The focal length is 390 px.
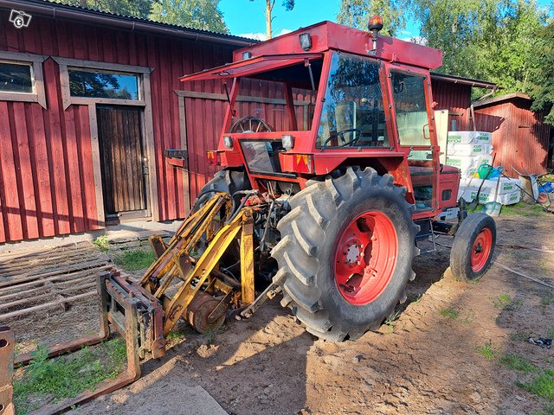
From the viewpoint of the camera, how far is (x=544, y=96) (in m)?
13.9

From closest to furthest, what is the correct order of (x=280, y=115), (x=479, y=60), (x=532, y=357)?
1. (x=532, y=357)
2. (x=280, y=115)
3. (x=479, y=60)

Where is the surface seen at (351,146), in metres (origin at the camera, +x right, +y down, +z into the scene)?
(0.67, -0.55, 3.48)

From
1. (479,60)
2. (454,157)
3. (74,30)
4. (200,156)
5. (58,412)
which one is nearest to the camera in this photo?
(58,412)

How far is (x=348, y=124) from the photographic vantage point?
349 centimetres

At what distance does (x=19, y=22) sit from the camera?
219 inches

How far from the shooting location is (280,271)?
2.89 m

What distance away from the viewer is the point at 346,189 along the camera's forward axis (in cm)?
306

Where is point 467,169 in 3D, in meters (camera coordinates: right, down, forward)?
(5.28, -1.07, 10.75)

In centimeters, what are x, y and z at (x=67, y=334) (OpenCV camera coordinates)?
(-190, 115, 351)

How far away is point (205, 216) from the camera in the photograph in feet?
11.5

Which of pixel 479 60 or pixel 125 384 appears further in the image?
pixel 479 60

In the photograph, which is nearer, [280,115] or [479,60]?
[280,115]

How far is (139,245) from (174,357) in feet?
12.5

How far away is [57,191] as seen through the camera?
6.19m

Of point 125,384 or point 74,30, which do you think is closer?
point 125,384

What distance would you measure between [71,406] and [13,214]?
4.52 meters

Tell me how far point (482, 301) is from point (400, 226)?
1.54 meters

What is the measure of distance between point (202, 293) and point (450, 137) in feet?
32.6

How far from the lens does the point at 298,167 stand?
3082 millimetres

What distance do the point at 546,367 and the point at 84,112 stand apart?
6743 mm

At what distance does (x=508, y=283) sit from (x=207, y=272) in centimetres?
381

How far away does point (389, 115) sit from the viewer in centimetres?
367
